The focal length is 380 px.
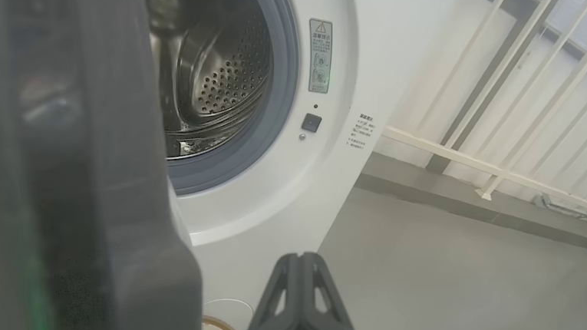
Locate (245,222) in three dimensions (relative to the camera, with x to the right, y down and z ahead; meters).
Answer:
(-0.068, 0.082, 0.527)

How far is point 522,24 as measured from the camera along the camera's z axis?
1384 millimetres

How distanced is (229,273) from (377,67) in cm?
36.0

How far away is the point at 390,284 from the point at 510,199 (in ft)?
3.741

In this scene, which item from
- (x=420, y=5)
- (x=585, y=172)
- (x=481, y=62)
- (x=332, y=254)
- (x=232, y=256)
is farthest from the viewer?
(x=585, y=172)

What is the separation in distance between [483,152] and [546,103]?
0.320 m

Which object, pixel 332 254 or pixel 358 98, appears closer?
pixel 358 98

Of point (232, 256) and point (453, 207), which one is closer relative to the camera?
point (232, 256)

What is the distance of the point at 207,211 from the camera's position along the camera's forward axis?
0.517 metres

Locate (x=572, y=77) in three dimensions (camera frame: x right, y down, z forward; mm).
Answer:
(1135, -360, 1510)

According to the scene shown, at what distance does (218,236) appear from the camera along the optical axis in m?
0.526

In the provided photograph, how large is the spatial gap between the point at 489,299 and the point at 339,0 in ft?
3.595

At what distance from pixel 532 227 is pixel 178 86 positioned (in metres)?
1.798

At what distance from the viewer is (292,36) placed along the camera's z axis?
416 millimetres

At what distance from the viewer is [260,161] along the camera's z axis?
0.494m

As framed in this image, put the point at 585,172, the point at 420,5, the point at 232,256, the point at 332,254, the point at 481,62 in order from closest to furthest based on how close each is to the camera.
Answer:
the point at 420,5
the point at 232,256
the point at 332,254
the point at 481,62
the point at 585,172

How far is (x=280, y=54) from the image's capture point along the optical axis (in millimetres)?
423

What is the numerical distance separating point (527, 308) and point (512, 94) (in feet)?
2.789

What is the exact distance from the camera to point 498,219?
1635 mm

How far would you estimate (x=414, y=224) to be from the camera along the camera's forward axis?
4.471ft

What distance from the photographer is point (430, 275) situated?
1113 millimetres

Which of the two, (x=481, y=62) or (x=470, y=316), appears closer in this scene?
(x=470, y=316)

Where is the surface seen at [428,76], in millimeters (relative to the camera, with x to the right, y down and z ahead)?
(507, -331, 1432)
